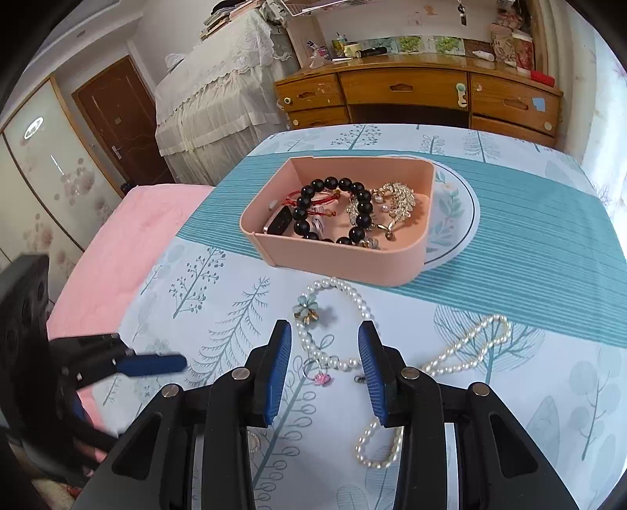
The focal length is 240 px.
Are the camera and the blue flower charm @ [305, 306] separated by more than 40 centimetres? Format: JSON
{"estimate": false}

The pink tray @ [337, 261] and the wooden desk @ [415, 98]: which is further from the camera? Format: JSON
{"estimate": "wooden desk"}

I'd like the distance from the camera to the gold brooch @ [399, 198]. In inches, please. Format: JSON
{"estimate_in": 8.9}

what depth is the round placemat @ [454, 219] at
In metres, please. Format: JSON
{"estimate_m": 0.215}

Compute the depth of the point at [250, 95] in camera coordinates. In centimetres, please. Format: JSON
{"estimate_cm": 91.8}

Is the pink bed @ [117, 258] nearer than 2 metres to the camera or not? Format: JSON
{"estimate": true}

